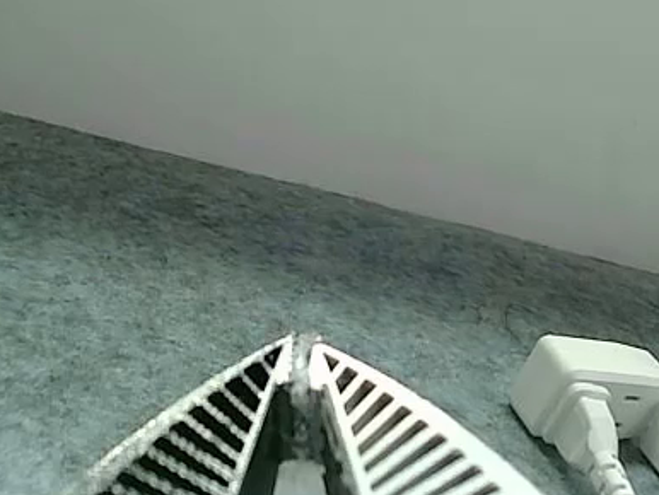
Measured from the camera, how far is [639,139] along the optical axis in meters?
0.380

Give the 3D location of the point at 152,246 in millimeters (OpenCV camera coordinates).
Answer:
(-63, 0, 278)

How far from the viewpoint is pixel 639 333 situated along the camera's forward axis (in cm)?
33.9

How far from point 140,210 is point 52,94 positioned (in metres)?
0.084

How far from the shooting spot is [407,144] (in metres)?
0.369

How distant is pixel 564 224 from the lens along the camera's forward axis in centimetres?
39.8

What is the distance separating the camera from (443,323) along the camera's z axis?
294mm

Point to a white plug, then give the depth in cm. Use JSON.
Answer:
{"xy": [596, 439], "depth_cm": 22.2}

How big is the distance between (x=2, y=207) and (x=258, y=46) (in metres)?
0.131

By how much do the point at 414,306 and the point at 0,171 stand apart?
0.164 m

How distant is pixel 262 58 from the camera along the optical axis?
0.343m

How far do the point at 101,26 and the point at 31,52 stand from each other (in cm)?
3.2

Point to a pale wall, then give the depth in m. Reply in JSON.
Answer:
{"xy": [400, 5], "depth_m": 0.338}

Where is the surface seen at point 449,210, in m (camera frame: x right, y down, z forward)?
(0.061, -0.019, 0.388)

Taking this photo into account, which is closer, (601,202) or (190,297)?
(190,297)

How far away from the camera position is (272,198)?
0.345 m

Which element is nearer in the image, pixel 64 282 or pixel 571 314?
pixel 64 282

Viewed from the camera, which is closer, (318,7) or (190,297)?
(190,297)

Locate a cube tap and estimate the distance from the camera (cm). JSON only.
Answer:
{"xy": [579, 378], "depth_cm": 23.4}

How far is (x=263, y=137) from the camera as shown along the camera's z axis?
361 millimetres
